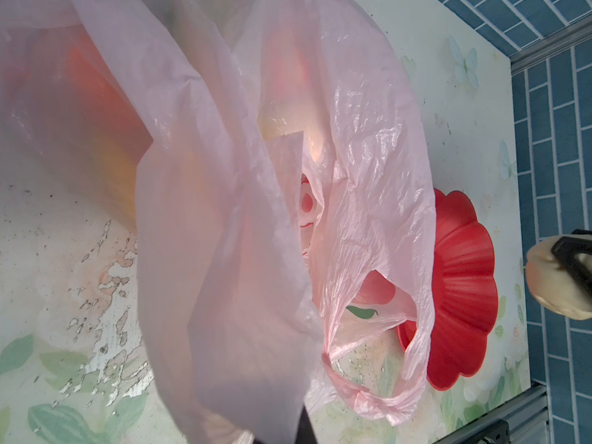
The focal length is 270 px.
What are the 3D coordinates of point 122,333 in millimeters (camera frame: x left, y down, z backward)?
(143, 86, -214)

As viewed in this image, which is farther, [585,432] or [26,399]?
[585,432]

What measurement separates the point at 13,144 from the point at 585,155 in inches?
37.76

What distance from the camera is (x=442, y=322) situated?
1.441ft

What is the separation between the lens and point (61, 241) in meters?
0.20

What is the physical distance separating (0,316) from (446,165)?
60.1 cm

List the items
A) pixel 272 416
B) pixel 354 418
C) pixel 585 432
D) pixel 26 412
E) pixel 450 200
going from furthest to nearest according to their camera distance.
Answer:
pixel 585 432, pixel 450 200, pixel 354 418, pixel 26 412, pixel 272 416

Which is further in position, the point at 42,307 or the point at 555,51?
the point at 555,51

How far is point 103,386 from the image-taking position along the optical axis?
0.20m

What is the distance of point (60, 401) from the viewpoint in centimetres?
18.7

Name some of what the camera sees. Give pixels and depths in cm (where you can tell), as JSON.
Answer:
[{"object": "pale-pink film", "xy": [240, 222]}, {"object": "cream lumpy fruit", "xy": [561, 281], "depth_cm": 24.7}]

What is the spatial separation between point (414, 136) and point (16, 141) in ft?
0.97

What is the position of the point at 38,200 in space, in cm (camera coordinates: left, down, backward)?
(19.3, -1.5, -19.5)

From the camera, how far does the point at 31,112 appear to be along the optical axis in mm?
199

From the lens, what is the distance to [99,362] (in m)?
0.20

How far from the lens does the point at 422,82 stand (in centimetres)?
49.3

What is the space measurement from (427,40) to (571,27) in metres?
0.42

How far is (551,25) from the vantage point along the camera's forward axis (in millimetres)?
660
